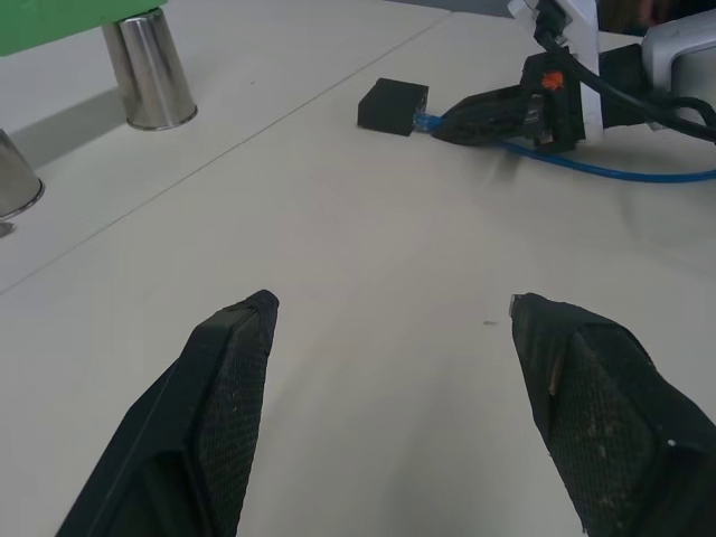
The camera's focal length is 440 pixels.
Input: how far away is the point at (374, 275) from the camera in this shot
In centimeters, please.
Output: 23.6 centimeters.
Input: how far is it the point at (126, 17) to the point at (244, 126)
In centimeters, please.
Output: Around 11.0 centimeters.
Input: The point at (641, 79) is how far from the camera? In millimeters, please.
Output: Roughly 255 millimeters from the viewpoint.
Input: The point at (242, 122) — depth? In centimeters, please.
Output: Approximately 37.2 centimeters.
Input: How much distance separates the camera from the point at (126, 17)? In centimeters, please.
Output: That's 31.8 centimeters.
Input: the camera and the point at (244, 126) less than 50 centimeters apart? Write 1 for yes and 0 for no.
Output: 1
